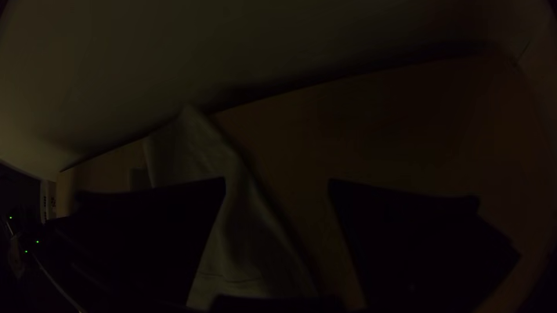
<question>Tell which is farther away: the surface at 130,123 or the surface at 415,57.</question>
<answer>The farther one is the surface at 130,123.</answer>
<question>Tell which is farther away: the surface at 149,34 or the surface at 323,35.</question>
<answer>The farther one is the surface at 323,35.</answer>
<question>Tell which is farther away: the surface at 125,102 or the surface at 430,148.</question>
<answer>The farther one is the surface at 125,102.</answer>
